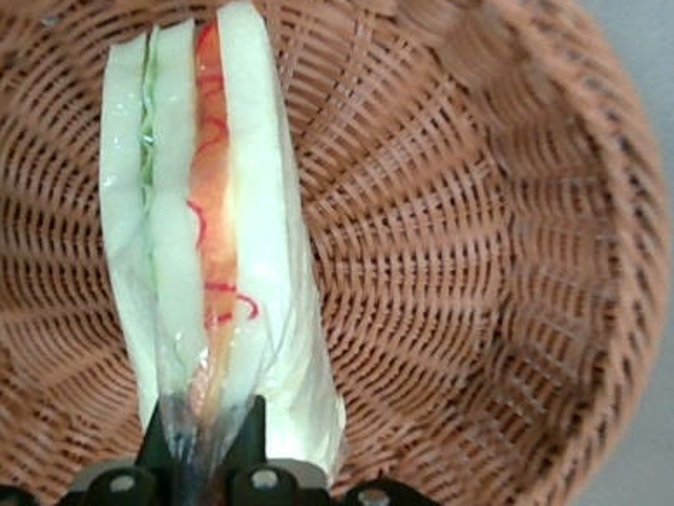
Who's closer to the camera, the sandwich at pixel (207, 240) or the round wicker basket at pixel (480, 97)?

the sandwich

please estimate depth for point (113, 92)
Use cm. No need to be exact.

18 centimeters

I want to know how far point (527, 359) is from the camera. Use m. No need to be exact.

0.26 meters

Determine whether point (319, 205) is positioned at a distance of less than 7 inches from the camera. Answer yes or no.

no

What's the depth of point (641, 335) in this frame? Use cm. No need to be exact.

22 centimeters

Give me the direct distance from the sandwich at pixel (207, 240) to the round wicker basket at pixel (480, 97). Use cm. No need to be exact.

12 centimeters

